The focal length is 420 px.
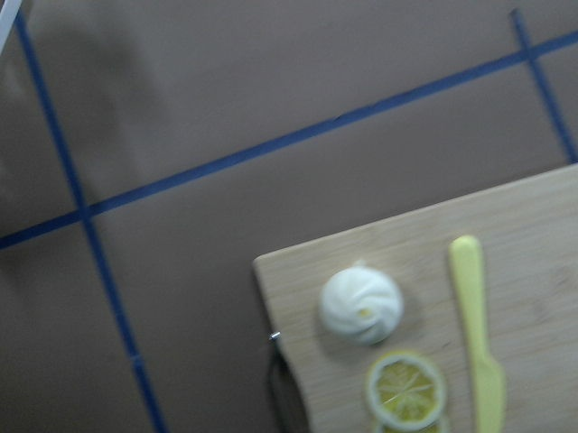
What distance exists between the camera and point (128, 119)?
1.207 feet

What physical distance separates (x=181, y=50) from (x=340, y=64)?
0.138 meters

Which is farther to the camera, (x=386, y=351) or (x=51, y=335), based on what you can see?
(x=51, y=335)

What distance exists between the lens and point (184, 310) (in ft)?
1.180

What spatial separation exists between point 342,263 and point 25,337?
0.286 meters

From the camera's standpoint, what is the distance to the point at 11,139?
37.5 centimetres

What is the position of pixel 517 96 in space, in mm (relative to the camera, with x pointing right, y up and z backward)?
(187, 101, -345)

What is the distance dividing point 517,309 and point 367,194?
146 mm

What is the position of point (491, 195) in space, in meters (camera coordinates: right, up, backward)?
(0.158, 0.019, -0.328)

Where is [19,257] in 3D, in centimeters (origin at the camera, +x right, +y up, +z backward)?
(-23.9, -3.4, -37.1)

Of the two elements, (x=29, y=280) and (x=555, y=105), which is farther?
(x=29, y=280)

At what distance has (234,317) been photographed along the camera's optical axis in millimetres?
356

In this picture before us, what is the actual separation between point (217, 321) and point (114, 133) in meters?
0.187

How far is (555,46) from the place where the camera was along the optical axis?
0.344 meters

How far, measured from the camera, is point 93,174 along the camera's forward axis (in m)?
0.369

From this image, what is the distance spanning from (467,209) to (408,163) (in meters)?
0.059

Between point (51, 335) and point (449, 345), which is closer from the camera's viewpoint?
point (449, 345)

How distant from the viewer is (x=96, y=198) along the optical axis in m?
0.368

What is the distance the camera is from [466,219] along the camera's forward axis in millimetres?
329

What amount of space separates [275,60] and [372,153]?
0.115 meters

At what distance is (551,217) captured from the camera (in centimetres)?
32.4
